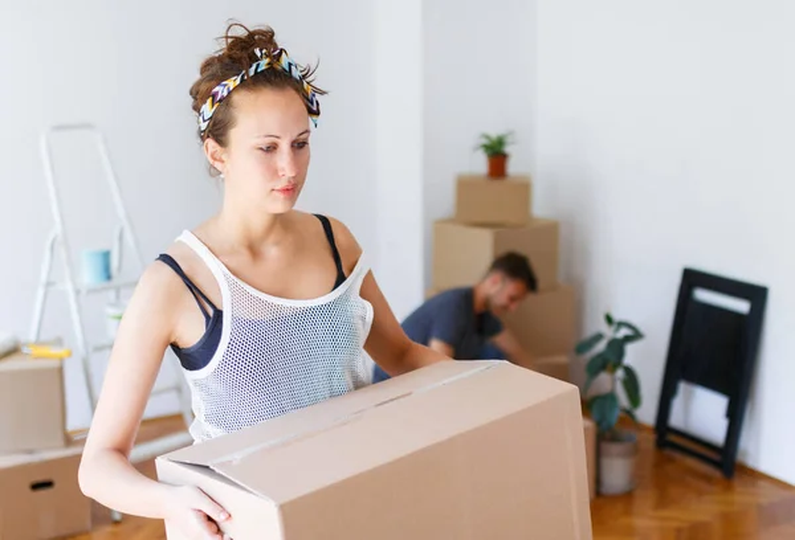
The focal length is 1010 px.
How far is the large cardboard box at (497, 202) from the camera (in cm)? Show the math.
Edges: (455, 199), (531, 200)
Physical size ≈ 29.7 cm
Size in pixels = √((531 − 455)² + (200 − 199)²) = 76 px
Depth = focal length × physical size ÷ size in pixels = 1010 × 29.7 ÷ 76 = 394.7 cm
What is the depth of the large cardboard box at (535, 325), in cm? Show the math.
Edges: (502, 320), (576, 320)
Physical size ≈ 30.3 cm
Size in pixels = 576 − 502 = 74 px
Depth = focal length × physical size ÷ size in pixels = 1010 × 30.3 ÷ 74 = 413.6 cm
